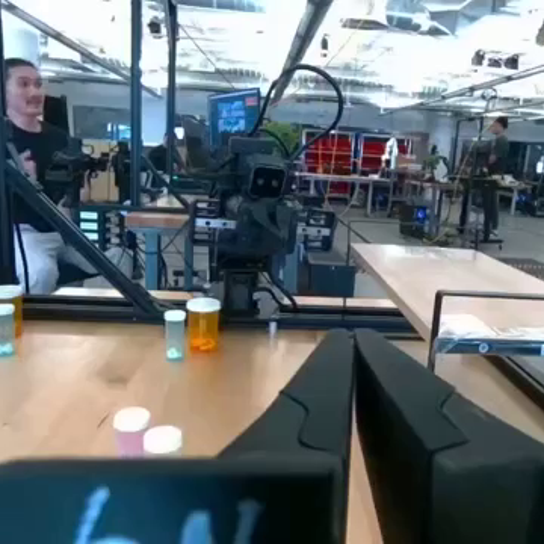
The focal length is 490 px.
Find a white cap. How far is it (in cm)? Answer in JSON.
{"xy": [165, 437], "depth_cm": 35.7}
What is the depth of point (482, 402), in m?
0.579
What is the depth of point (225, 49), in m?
4.129
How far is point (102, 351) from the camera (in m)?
0.647
